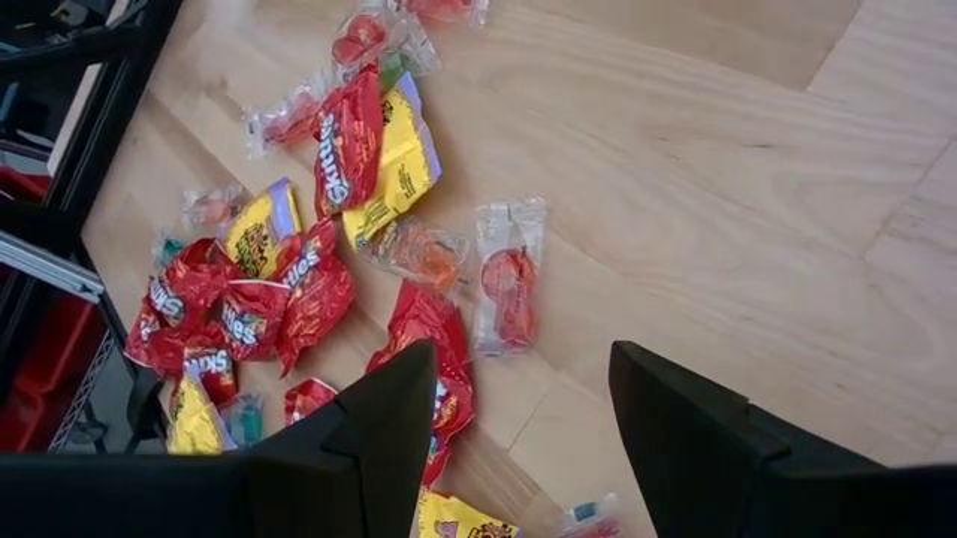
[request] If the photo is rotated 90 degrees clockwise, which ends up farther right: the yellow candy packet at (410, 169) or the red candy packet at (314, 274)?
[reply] The yellow candy packet.
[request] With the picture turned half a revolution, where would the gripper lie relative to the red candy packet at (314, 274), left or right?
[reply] Left.
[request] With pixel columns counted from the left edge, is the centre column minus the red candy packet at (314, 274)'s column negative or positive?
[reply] Positive.
